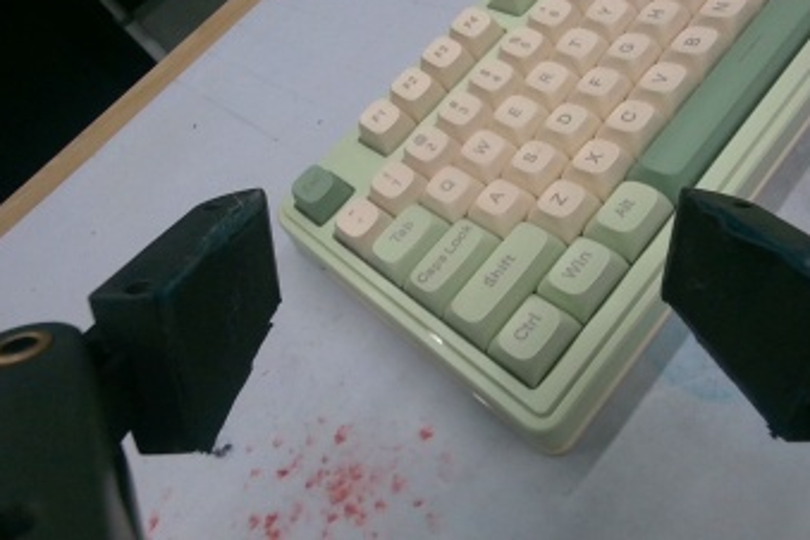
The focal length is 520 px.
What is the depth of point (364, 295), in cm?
18.0
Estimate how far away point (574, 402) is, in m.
0.140
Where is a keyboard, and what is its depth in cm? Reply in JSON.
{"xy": [629, 82], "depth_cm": 18.1}
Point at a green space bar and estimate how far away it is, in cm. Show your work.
Location: (684, 149)
Edges: (725, 56), (766, 89)
Size in the image = √((766 − 725)² + (89 − 56)²) = 53 px
Actual size ≈ 1.7 cm
Depth = focal length × actual size / size in the image = 520 × 1.7 / 53 = 16.7 cm
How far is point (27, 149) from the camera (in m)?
1.441
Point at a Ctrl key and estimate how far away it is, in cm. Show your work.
Location: (531, 342)
Edges: (509, 371), (557, 309)
Size in the image = √((557 − 509)² + (371 − 309)²) = 78 px
Actual size ≈ 2.2 cm
Depth = focal length × actual size / size in the image = 520 × 2.2 / 78 = 14.7 cm
